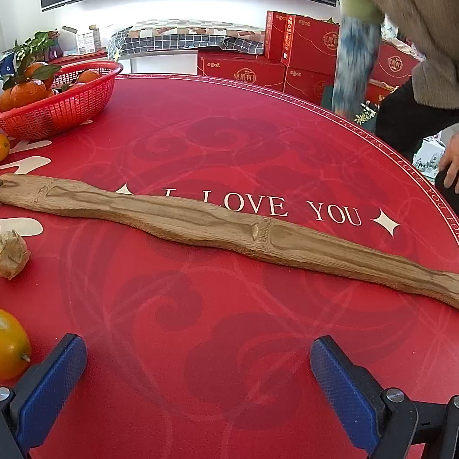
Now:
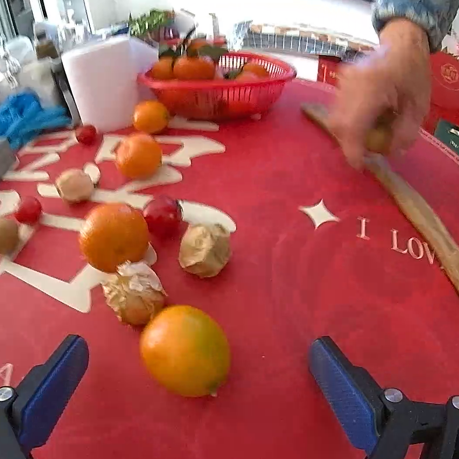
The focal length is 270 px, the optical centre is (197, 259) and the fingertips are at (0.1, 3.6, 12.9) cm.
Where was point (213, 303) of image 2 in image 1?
[17, 297]
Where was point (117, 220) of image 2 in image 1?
out of view
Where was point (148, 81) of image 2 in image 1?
out of view
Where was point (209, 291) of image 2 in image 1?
[16, 289]
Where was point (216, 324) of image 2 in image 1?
[9, 314]
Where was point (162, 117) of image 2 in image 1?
[2, 146]
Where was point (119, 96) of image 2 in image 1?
out of view
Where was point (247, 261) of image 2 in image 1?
[47, 255]
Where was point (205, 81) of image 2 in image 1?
[35, 102]
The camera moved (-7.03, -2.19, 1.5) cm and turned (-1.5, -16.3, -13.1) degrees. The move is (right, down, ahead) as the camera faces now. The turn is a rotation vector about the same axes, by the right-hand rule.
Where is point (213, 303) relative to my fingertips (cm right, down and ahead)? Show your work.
Same point in image 1: (17, 297)
Lens distortion: too large to triangulate
Depth: about 13.4 cm
Right of the camera = (x - centre x) * depth / focal length = (213 - 197) * 13.4 / 270 = 0.8 cm
Down from the camera = (y - centre y) * depth / focal length = (303 - 259) * 13.4 / 270 = 2.2 cm
From the fingertips = (right, down, depth) - fingertips = (0.8, 2.2, 13.4) - (0.1, 3.6, 12.9) = (0.7, -1.4, 0.5) cm
Would the fingertips close on that exact spot? maybe
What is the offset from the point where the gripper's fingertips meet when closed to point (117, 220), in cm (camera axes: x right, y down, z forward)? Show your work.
Same point in image 1: out of view, so can't triangulate
Depth: about 12.7 cm
Right of the camera: about -3.9 cm
Down from the camera: about -1.9 cm
From the fingertips = (right, down, depth) - fingertips = (-3.9, -1.9, 12.7) - (0.1, 3.6, 12.9) = (-4.0, -5.5, -0.2) cm
Would the fingertips close on that exact spot? no
